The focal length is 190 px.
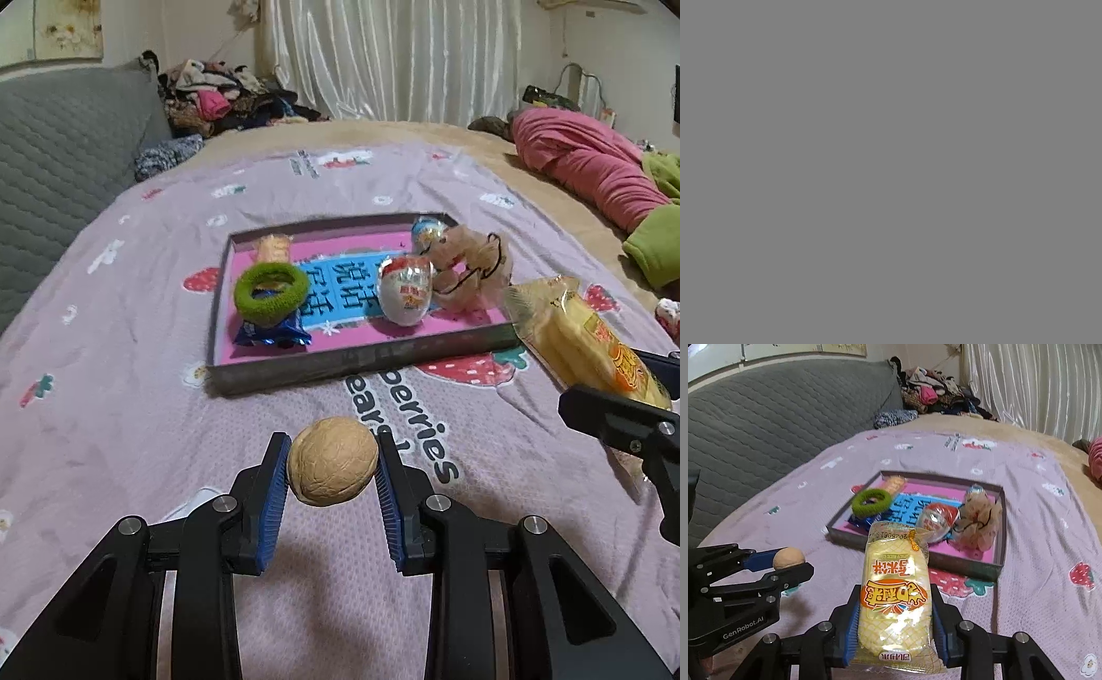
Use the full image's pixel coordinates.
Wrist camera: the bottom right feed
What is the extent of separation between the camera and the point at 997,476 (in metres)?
0.448

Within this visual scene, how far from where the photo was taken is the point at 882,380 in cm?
128.1

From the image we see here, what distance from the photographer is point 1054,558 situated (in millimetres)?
232

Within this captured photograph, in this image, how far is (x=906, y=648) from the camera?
0.229 ft

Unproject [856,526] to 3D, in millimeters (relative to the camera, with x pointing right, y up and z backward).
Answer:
(-74, -27, -360)

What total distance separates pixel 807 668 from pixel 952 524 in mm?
284

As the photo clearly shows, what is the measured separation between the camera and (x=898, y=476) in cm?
45.1

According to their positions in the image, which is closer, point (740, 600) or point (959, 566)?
point (740, 600)

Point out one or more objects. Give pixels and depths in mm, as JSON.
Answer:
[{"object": "rice cracker packet", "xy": [895, 597], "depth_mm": 90}, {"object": "tray", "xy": [999, 569], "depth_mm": 220}]

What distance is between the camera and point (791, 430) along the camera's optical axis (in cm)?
71.7

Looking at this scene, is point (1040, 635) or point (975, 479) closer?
point (1040, 635)

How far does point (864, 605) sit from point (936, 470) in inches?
18.12

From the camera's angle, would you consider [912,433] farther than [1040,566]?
Yes

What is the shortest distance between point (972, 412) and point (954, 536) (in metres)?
1.864

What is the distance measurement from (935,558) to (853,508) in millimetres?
171

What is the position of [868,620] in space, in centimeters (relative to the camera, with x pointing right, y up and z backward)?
(-1.3, -5.2, -8.1)

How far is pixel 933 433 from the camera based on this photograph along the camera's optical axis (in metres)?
0.837

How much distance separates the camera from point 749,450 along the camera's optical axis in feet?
1.820
